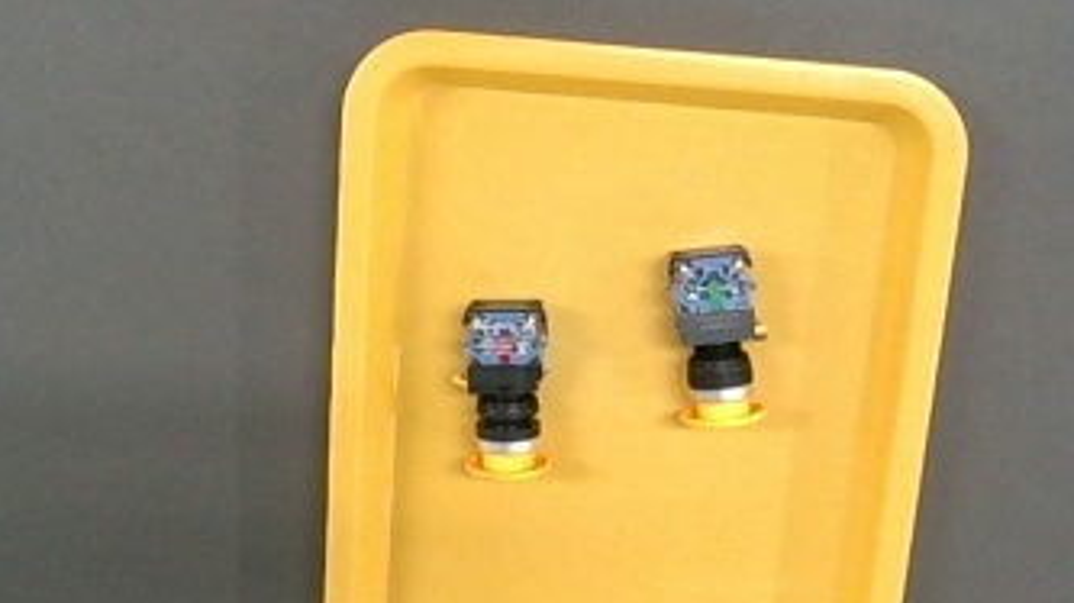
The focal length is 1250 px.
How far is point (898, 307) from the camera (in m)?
0.554
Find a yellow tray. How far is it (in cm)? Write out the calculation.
Pixel: (678, 601)
Endpoints: (332, 383), (924, 431)
Span in the image = √((924 - 332)² + (431 - 383)²) = 594 px
True span ≈ 26.4 cm
Distance from the camera = focal length · true span / span in the image = 1250 · 26.4 / 594 = 55.6 cm
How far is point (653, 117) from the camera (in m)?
0.551
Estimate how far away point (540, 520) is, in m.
0.593
